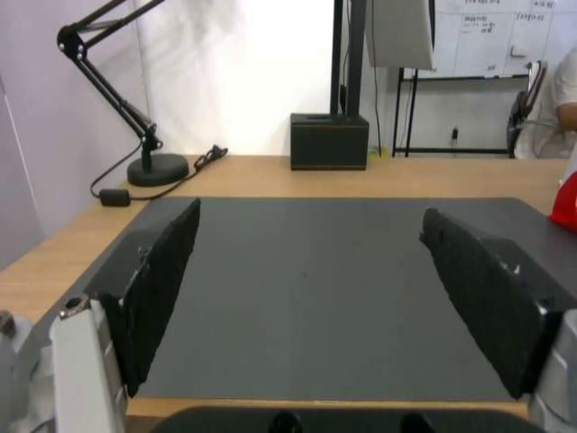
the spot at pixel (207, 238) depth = 50.7 cm
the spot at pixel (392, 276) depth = 42.3 cm
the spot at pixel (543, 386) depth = 7.8 cm
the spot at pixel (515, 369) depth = 8.3 cm
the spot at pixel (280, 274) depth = 42.8 cm
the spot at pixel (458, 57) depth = 264.3 cm
